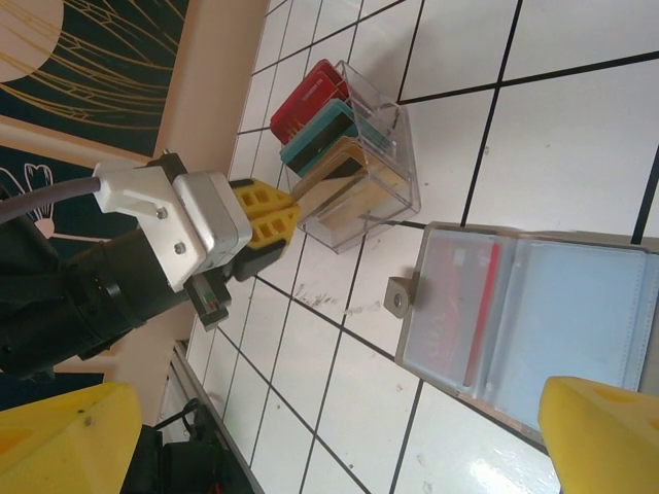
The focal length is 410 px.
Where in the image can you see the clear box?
[360, 165]

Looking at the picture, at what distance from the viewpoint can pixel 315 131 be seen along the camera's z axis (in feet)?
1.06

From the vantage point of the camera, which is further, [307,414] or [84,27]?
[84,27]

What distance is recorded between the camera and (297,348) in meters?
0.41

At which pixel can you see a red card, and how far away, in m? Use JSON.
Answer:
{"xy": [482, 309], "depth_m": 0.237}

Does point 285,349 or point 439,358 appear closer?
point 439,358

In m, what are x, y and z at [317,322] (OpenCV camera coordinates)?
(-0.011, 0.068, 0.390)

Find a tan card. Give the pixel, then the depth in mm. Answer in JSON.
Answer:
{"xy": [327, 173], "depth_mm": 317}

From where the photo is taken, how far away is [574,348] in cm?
19.3

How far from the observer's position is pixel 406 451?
10.80 inches

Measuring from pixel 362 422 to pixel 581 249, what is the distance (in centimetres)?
20.2

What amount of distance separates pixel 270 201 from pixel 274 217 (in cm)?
1.4

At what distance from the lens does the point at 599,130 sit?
0.678ft

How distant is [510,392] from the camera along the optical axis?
21.5 cm

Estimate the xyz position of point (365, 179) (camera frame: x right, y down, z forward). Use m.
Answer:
(0.026, -0.053, 0.298)

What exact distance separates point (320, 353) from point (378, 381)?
8.3 cm

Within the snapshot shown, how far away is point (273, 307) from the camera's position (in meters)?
0.47

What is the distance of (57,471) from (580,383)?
99mm

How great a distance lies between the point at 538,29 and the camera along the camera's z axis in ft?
0.81

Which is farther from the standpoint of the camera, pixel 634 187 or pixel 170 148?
pixel 170 148
